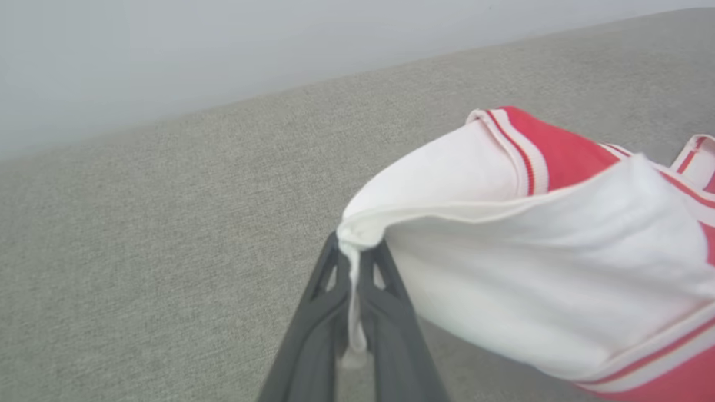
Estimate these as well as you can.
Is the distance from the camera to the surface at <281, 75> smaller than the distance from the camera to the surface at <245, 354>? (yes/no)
no
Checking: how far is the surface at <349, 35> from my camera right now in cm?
The depth is 48.0 centimeters.
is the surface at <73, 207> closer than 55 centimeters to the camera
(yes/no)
yes
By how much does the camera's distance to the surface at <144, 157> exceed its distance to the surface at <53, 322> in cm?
9.9 centimeters, approximately.
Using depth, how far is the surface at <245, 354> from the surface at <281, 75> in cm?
~38.9 centimeters
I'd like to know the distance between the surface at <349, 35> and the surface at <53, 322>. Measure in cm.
Straight line: 42.0 centimeters.
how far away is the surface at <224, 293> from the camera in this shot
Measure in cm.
It's roughly 19.8 centimeters from the lens.
